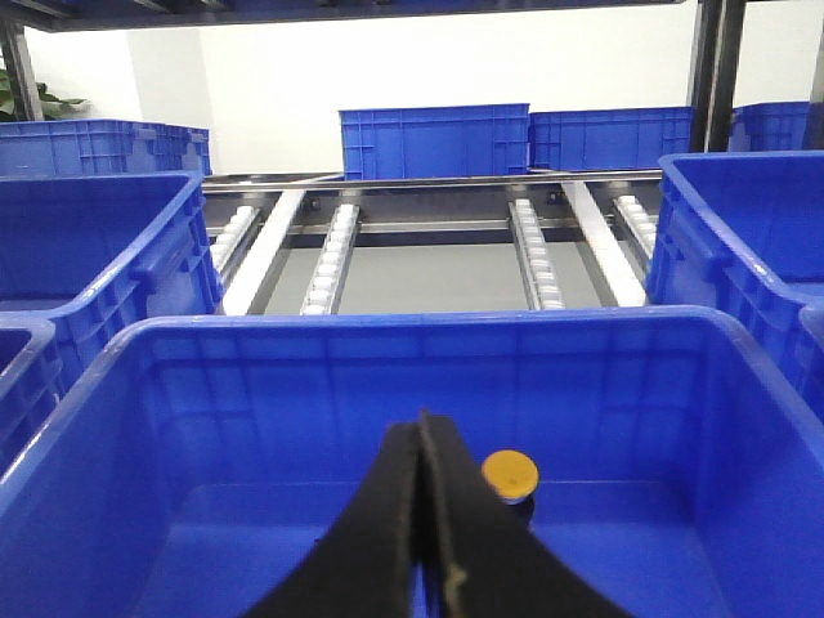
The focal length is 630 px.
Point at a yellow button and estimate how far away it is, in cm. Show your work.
Pixel: (507, 470)
Opposite edges: (495, 452), (529, 494)
Apparent size = sqrt((529 - 495)^2 + (494 - 452)^2) = 54 px
True size ≈ 3.7 cm
Depth = focal length * true size / apparent size = 630 * 3.7 / 54 = 43.2 cm
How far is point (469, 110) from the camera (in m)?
1.446
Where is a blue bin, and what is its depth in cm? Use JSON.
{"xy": [149, 258], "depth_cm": 59.9}
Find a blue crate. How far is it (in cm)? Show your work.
Pixel: (477, 140)
Opposite edges: (344, 145), (526, 138)
Apparent size = sqrt((526 - 344)^2 + (145 - 138)^2) = 182 px
True size ≈ 42.1 cm
Depth = focal length * true size / apparent size = 630 * 42.1 / 182 = 145.7 cm
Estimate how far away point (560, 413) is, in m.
0.486
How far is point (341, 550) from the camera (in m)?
0.074
